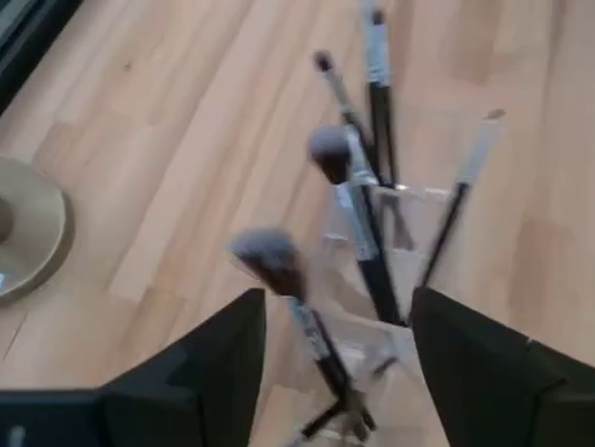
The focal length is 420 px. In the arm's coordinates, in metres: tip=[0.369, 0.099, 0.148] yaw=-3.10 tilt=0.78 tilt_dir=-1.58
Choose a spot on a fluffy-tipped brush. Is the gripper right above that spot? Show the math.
Fluffy-tipped brush: pixel (274, 266)
Spot straight below the gripper: (320, 358)
Offset right in the image ≈ -0.019 m
Offset up in the image ≈ 0.023 m
Image right, in the arm's axes = (cos(yaw), sin(yaw)) = (cos(-3.10), sin(-3.10)) = (-0.999, -0.042)
Image up, in the arm's axes = (-sin(yaw), cos(yaw)) = (0.042, -0.999)
Move = offset right × image right + offset up × image up = -0.019 × (-0.999, -0.042) + 0.023 × (0.042, -0.999) = (0.020, -0.022) m
Target = tip + move = (0.369, 0.099) + (0.020, -0.022) = (0.389, 0.077) m
Length of the move = √(0.020² + (-0.022)²) = 0.030 m
Lined up (within 0.02 m)? 0.030 ≥ 0.02, so no
